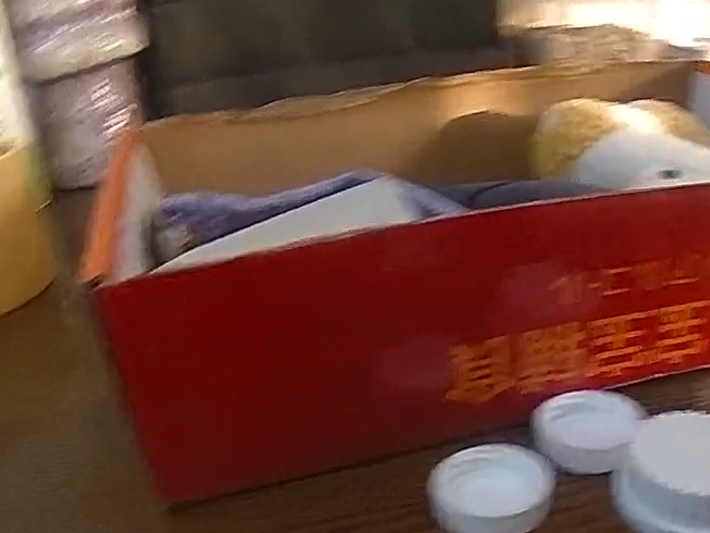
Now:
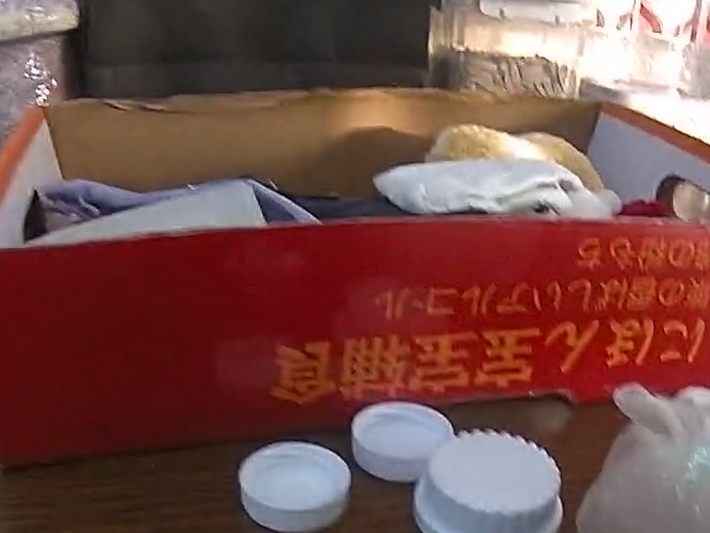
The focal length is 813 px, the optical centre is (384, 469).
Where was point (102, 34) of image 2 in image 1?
[171, 53]
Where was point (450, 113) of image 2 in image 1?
[551, 89]
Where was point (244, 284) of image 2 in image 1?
[414, 283]
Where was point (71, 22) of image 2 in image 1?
[138, 45]
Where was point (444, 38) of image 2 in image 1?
[513, 18]
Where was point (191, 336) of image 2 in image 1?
[363, 345]
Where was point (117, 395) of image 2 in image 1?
[288, 416]
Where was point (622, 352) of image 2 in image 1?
out of view
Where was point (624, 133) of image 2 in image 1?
out of view
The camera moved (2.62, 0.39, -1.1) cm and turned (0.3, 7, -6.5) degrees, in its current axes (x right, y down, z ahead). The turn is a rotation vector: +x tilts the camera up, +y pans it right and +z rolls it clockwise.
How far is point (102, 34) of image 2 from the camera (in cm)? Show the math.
Match in image 1: (171, 53)
Lens distortion: too large to triangulate
Depth by eye ≈ 51.5 cm
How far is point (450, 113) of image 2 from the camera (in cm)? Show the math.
Match in image 1: (551, 89)
Lens distortion: too large to triangulate
Depth by eye ≈ 42.5 cm
